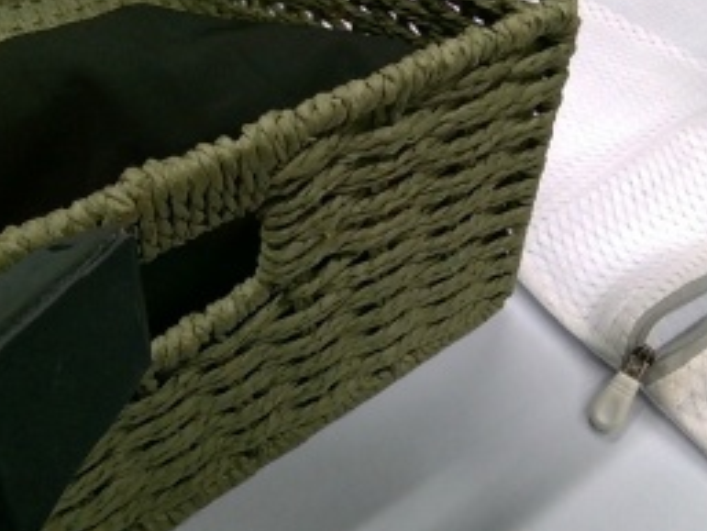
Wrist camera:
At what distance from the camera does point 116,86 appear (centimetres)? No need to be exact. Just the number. 14
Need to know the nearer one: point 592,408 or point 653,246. point 592,408
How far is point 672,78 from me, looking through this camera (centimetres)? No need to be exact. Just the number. 31
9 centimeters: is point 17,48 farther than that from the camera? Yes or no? Yes
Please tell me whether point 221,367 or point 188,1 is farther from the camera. point 188,1
